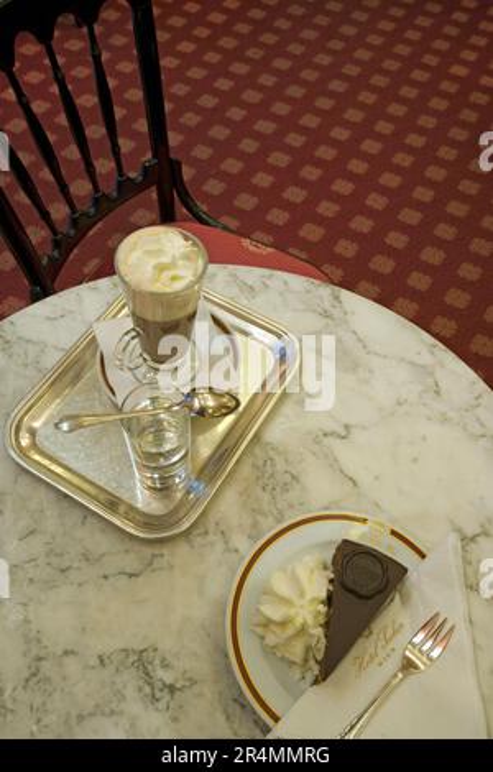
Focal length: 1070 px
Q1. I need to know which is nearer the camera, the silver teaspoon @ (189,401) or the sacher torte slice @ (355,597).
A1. The sacher torte slice is nearer.

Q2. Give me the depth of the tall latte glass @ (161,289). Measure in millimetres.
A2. Approximately 777 mm.

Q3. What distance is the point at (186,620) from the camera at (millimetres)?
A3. It's about 759 mm away.

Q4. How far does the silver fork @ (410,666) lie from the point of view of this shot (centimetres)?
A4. Looks like 72.1 cm.

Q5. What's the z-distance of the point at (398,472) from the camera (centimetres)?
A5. Maybe 83.2 cm.

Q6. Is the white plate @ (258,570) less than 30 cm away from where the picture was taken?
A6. nope

